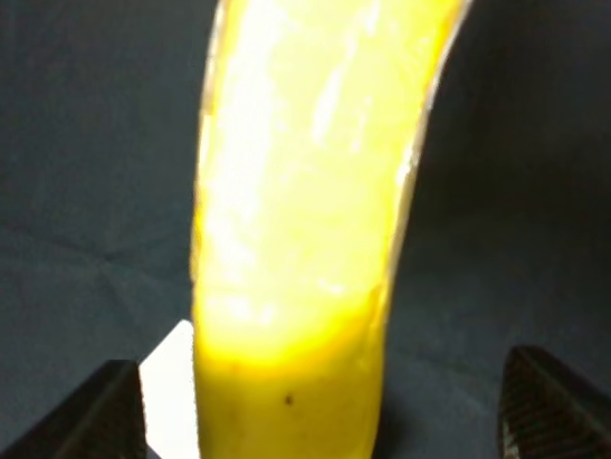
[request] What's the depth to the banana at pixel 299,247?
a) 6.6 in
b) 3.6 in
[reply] b) 3.6 in
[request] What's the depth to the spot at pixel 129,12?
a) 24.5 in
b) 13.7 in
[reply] b) 13.7 in
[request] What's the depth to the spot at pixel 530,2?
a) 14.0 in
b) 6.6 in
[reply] a) 14.0 in
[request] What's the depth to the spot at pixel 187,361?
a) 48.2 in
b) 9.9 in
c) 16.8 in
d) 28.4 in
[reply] b) 9.9 in
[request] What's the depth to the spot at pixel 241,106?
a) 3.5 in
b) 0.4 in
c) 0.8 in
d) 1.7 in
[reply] a) 3.5 in
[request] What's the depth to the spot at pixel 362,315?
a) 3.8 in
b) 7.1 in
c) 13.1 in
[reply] a) 3.8 in
